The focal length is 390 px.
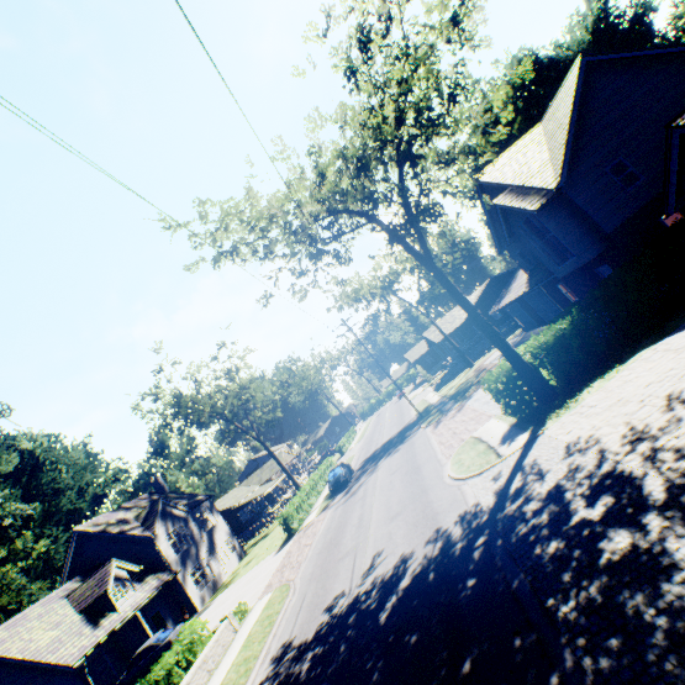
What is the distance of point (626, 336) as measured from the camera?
1637 centimetres

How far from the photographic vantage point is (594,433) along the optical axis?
1130 cm

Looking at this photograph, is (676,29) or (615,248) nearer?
(615,248)

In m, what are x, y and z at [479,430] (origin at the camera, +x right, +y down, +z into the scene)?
(6.62, 4.23, 19.49)

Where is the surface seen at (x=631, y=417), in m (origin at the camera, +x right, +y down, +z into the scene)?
(7.56, 1.96, 10.66)

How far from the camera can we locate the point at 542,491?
407 inches

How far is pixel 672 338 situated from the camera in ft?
43.6

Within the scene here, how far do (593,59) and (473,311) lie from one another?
50.3 feet

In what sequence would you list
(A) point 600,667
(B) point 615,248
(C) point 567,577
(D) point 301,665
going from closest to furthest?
(A) point 600,667
(C) point 567,577
(D) point 301,665
(B) point 615,248

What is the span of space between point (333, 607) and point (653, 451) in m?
10.6

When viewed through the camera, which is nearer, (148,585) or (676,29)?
(148,585)

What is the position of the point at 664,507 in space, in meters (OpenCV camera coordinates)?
(5.59, 2.87, 7.11)

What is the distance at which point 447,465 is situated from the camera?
721 inches

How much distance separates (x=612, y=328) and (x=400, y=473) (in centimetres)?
1326

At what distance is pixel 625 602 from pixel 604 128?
22.4 metres

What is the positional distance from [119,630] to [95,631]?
10.8 feet

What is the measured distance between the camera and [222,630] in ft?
58.3

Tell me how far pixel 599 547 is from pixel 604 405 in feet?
21.2

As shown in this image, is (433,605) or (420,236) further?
(420,236)

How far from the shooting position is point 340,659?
33.5 feet

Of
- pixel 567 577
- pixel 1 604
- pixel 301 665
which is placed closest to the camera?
pixel 567 577

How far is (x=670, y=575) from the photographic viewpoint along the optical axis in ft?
19.2

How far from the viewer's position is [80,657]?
21.5 metres
